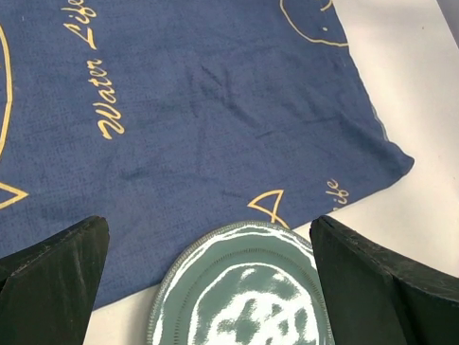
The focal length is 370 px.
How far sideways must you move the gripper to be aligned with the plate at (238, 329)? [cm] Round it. Around 2 cm to the right.
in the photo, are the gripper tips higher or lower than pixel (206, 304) The gripper tips are higher in the photo.
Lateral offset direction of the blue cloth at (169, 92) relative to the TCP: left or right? The answer is left.
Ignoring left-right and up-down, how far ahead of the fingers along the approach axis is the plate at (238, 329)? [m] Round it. Around 0.03 m to go.
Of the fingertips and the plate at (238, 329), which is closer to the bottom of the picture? The plate at (238, 329) is nearer the bottom of the picture than the fingertips.
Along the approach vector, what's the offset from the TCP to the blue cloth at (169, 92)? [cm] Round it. The blue cloth at (169, 92): 22 cm.
